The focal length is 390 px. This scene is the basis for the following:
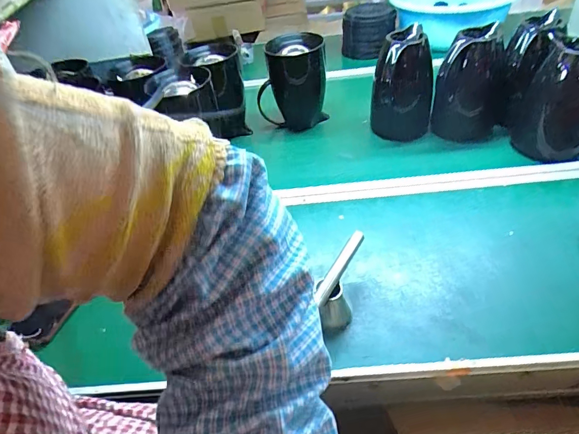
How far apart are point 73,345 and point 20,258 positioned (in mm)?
481

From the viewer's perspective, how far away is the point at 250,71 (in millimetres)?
1281

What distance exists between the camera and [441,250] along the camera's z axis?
24.13 inches

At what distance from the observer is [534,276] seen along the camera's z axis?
56.3 cm

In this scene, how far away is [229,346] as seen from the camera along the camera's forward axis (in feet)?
0.667

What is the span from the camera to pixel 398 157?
2.742ft

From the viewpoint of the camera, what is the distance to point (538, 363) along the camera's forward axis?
1.548 feet

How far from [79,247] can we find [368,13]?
1220 millimetres

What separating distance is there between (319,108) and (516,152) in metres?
0.438

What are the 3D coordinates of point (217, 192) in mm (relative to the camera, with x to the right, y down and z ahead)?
(-38, -13, 211)

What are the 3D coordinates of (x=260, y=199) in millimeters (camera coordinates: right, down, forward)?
(-16, -10, 223)

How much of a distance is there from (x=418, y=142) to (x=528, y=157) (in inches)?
8.43

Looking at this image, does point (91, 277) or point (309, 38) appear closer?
point (91, 277)

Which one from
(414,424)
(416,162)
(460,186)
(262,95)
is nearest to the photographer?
(414,424)

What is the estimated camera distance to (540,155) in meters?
0.784

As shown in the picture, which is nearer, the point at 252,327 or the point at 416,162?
the point at 252,327

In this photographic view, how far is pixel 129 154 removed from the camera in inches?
7.35

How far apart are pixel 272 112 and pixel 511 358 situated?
0.723m

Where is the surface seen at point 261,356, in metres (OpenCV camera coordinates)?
(-0.014, 0.071, 0.202)

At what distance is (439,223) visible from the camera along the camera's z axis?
65.4 centimetres

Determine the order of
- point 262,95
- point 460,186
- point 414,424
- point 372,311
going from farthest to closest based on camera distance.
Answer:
point 262,95 > point 460,186 > point 414,424 > point 372,311

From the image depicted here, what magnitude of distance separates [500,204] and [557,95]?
248 mm
